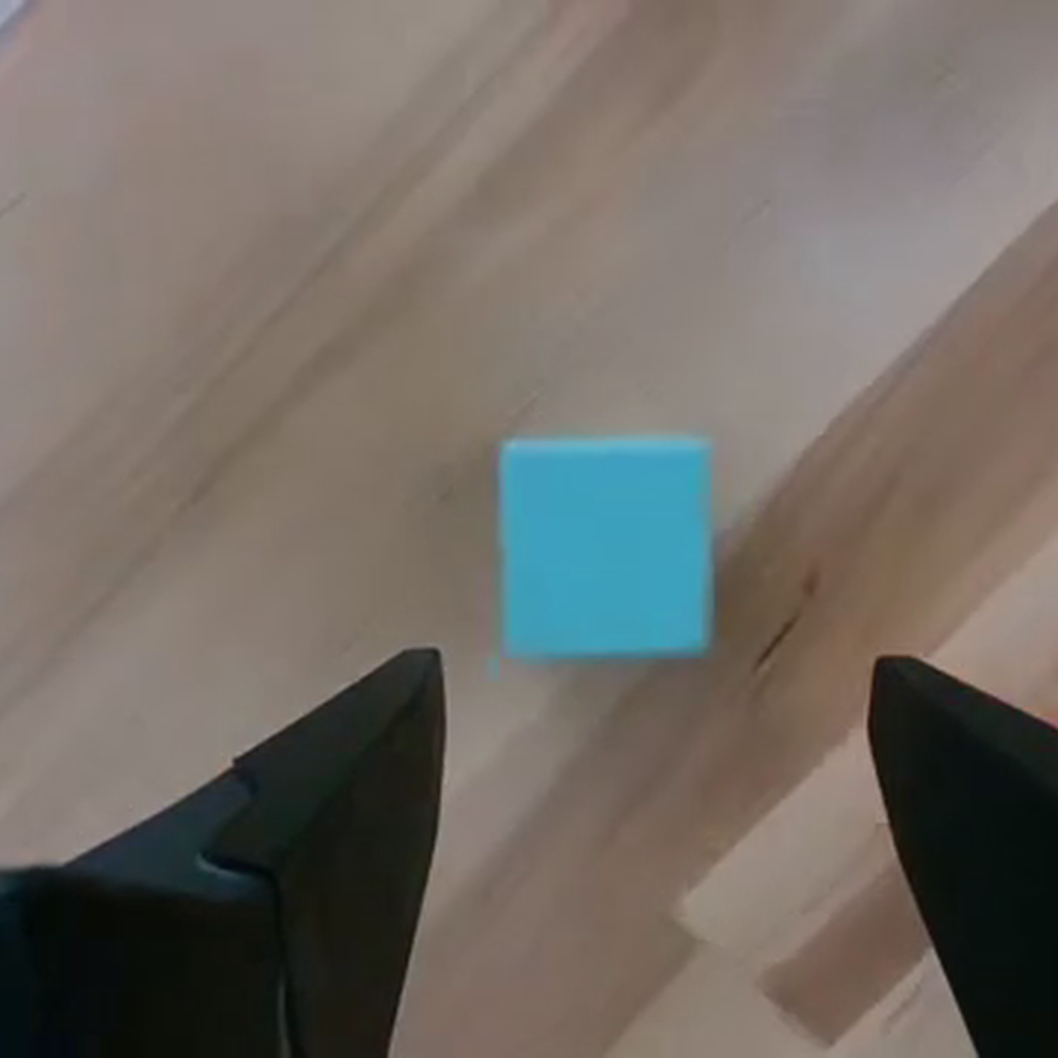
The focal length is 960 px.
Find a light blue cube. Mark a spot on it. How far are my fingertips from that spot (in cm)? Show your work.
Where the fingertips would meet: at (688, 705), depth ≈ 11.0 cm
Light blue cube: at (606, 551), depth ≈ 13.3 cm
Forward = object depth − fingertip depth = 13.3 − 11.0 = 2.3 cm
Right of the fingertips ≈ -0.9 cm
Down from the fingertips ≈ -1.7 cm
Straight-line distance = √(forward² + right² + down²) = √(2.3² + (-0.9)² + (-1.7)²) = 3.0 cm
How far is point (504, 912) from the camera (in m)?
0.16
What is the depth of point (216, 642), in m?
0.15
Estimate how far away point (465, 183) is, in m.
0.15
